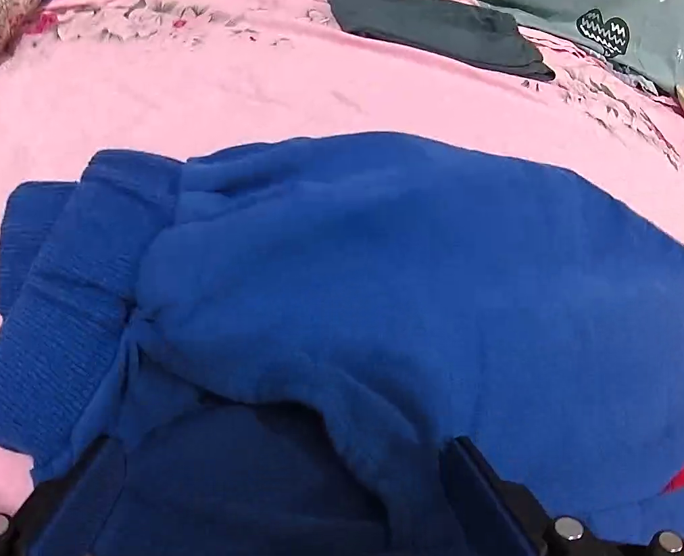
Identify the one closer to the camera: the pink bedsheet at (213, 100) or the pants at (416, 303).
pants
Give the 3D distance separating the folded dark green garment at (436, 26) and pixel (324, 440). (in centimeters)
46.3
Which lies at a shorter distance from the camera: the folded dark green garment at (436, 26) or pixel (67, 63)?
pixel (67, 63)
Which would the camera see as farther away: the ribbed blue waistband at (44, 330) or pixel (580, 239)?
pixel (580, 239)
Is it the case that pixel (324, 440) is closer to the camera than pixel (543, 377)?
Yes
